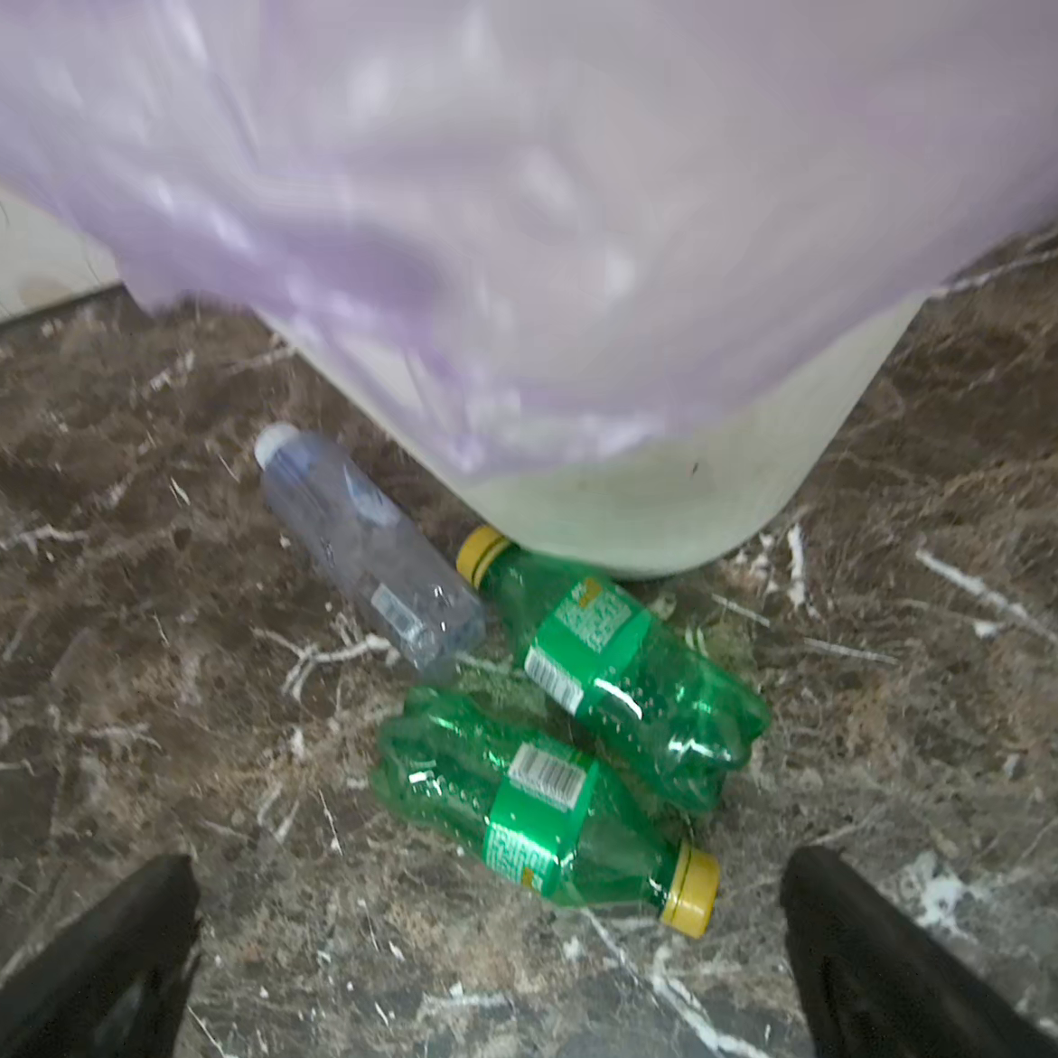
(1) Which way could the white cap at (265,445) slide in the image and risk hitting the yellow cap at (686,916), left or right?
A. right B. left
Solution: A
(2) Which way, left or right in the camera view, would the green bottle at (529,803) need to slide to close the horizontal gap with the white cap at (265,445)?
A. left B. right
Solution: A
